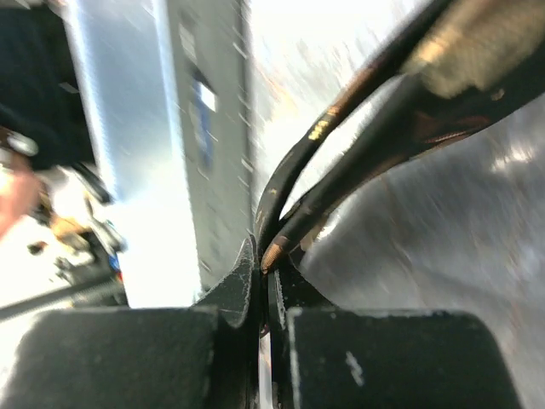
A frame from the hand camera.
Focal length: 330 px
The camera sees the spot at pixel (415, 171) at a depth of 13.9 centimetres.
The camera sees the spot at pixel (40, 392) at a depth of 3.0 centimetres.
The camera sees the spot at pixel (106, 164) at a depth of 63.3 centimetres.
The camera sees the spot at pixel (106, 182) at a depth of 68.0 centimetres.
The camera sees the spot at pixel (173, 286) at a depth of 45.8 centimetres.
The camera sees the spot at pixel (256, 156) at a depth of 23.1 centimetres.
